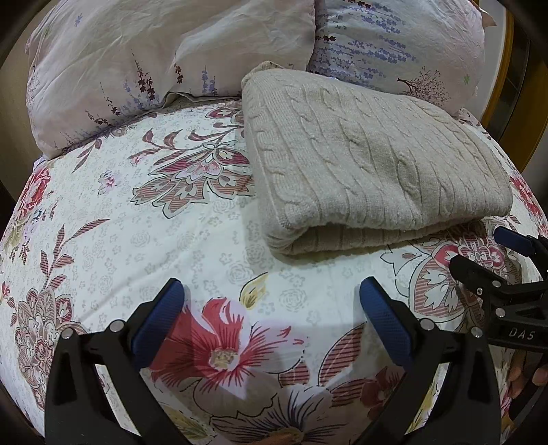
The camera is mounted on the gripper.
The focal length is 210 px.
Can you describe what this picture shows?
A black two-fingered gripper is held over a bed with a floral sheet, where a folded beige knit item lies in front of patterned pillows.
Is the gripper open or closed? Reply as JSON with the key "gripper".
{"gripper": "open"}
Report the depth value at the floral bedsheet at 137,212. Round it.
14 cm.
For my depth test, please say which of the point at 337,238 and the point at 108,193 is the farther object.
The point at 108,193 is farther.
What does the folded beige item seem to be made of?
Ribbed knit fabric
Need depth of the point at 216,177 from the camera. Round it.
It's about 16 cm away.
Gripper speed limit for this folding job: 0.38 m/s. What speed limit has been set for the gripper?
The gripper's speed limit is 0.38 m/s.
